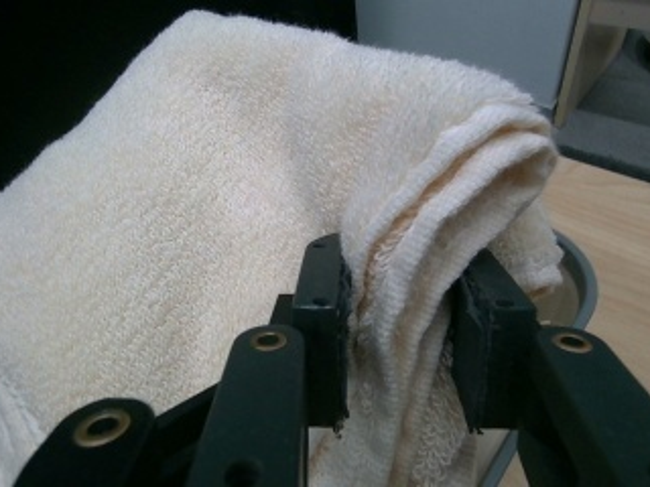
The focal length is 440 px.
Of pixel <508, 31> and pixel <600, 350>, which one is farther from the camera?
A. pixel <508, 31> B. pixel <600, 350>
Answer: A. pixel <508, 31>
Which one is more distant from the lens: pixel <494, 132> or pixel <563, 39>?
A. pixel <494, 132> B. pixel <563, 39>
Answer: B. pixel <563, 39>
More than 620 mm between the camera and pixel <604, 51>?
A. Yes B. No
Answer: A. Yes
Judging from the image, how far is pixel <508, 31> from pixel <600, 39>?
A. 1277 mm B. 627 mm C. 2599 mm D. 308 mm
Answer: D. 308 mm
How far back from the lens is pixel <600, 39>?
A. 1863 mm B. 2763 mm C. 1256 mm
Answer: C. 1256 mm
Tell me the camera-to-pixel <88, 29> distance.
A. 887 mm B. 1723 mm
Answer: A. 887 mm
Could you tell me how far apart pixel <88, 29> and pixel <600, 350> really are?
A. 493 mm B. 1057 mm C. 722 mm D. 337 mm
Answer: B. 1057 mm
